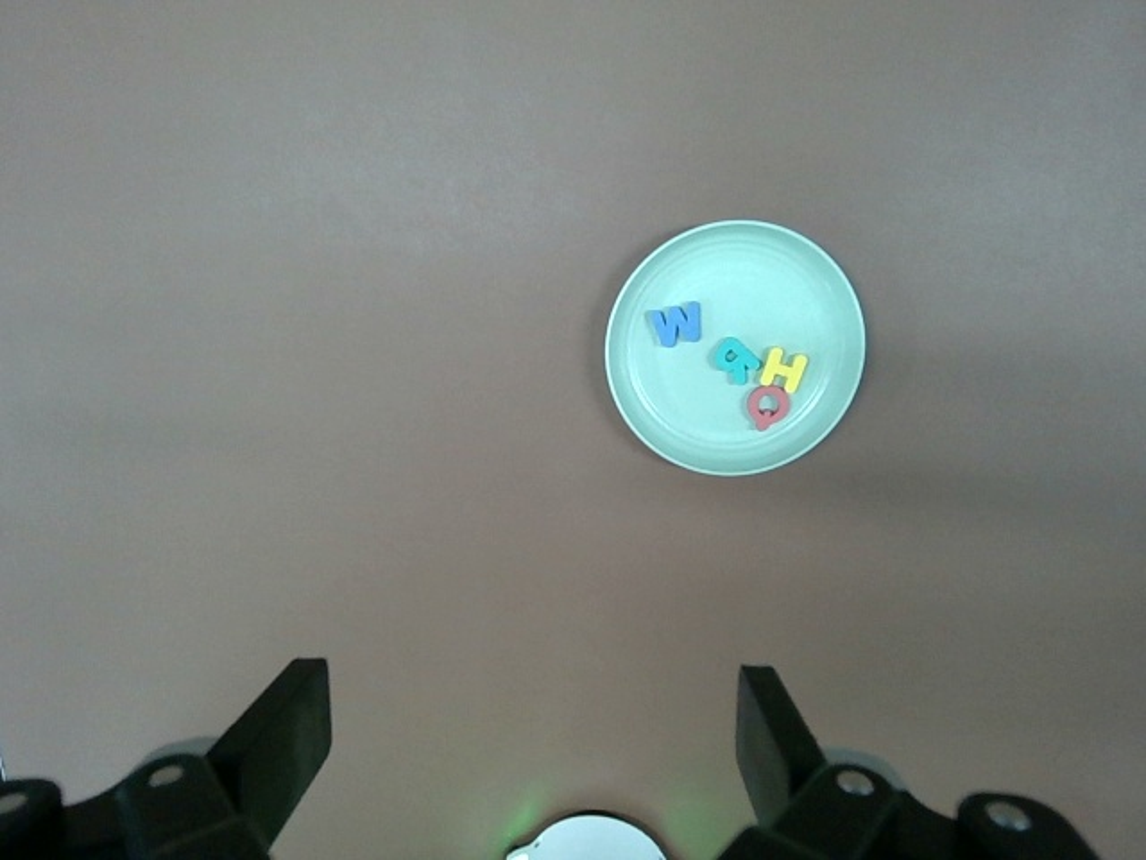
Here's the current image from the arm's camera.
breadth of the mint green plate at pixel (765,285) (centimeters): 20
